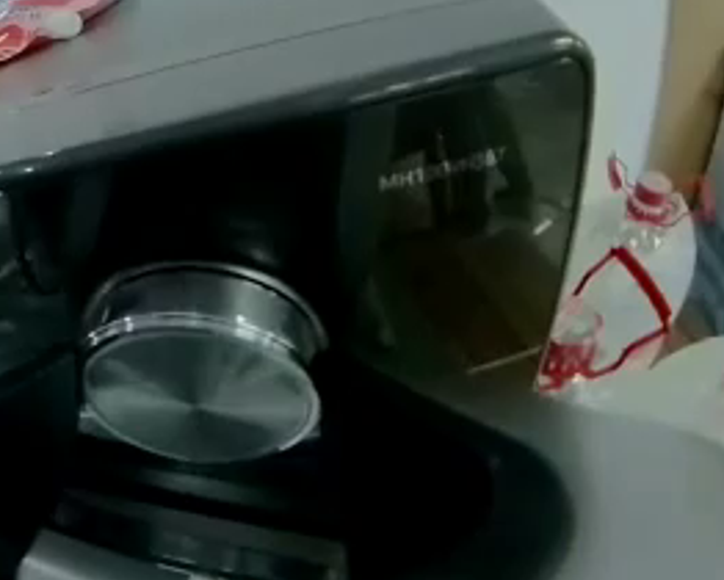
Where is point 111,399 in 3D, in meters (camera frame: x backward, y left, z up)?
(-0.089, 0.055, -0.029)

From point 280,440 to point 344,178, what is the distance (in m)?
0.066

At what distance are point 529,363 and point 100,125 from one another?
0.494ft

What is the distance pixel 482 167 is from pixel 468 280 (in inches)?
1.22

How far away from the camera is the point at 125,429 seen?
96mm

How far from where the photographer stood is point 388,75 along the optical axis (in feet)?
0.246

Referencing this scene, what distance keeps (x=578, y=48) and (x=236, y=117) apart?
7.1 centimetres

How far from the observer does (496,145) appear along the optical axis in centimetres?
8.7

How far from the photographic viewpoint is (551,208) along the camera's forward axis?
10.2 cm

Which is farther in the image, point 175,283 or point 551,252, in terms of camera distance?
point 551,252

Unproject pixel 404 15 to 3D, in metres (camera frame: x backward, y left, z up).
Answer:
(-0.106, -0.017, 0.075)

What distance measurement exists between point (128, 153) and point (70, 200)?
0.68 inches

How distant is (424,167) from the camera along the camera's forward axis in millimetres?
86

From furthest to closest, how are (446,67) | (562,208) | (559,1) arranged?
(559,1) → (562,208) → (446,67)

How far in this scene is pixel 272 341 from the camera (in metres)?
0.089

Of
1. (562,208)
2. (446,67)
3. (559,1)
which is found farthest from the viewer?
(559,1)

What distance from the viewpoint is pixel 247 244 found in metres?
0.091

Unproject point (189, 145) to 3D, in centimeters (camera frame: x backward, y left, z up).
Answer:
(-7.2, 3.2, 2.7)

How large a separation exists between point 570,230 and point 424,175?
0.147 feet

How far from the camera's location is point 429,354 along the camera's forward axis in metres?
0.146

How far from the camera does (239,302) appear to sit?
0.292 feet

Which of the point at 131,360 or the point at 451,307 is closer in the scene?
the point at 131,360

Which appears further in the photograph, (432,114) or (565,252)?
(565,252)
